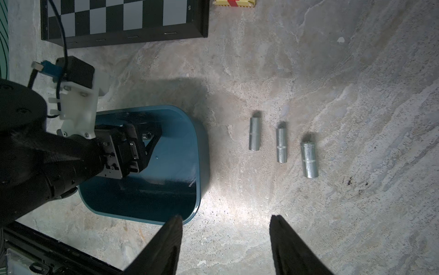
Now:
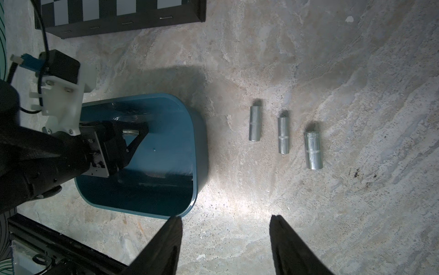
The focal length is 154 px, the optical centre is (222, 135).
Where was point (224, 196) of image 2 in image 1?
[225, 203]
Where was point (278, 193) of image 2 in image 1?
[276, 199]
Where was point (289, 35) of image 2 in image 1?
[286, 52]
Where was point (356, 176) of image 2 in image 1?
[349, 184]
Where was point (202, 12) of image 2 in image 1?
[205, 29]
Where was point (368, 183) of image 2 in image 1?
[360, 190]
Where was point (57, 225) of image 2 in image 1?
[55, 232]
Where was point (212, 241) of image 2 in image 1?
[212, 247]
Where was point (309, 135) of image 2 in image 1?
[305, 145]
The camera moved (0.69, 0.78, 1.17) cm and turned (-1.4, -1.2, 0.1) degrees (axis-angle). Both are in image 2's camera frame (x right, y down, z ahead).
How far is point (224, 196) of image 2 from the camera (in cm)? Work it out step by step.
Match in image 1: (225, 203)
Lens distortion: small, but non-square pixels can throw off triangulation
Depth ~ 25.6 cm
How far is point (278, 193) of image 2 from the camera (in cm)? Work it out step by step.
Match in image 1: (276, 199)
Lens distortion: small, but non-square pixels can throw off triangulation
Depth ~ 23.0 cm
